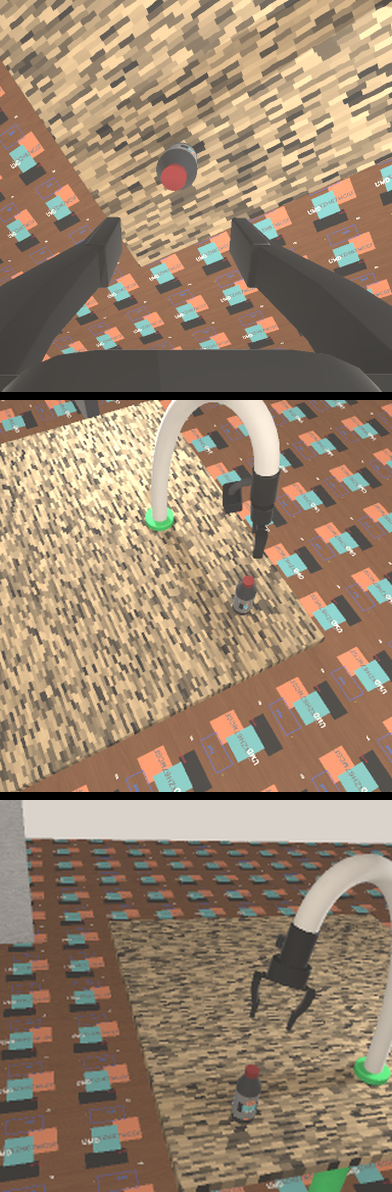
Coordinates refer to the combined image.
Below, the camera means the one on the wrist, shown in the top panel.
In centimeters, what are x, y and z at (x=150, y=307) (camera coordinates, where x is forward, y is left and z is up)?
(157.6, 31.9, -77.2)

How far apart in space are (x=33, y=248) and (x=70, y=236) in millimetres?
292

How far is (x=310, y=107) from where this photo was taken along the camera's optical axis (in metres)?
0.38

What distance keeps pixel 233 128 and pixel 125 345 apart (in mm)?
1888

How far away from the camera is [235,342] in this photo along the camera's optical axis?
65.40 inches

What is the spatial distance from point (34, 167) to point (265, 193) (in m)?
1.37

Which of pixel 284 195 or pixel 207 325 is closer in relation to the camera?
pixel 284 195

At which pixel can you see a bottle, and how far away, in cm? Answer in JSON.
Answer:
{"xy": [176, 171], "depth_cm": 26.5}

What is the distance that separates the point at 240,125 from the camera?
38.7cm

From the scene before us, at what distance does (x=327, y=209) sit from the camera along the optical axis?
4.429ft

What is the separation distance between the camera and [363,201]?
4.382 feet

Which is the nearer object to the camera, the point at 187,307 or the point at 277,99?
the point at 277,99

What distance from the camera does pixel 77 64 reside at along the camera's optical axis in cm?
35.5

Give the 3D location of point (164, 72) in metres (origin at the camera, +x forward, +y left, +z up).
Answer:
(0.361, 0.050, 0.193)

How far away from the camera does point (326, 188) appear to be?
51.64 inches

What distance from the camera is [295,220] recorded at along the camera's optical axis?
1371 millimetres

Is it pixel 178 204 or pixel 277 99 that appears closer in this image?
pixel 277 99

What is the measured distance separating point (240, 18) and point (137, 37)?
0.500 feet
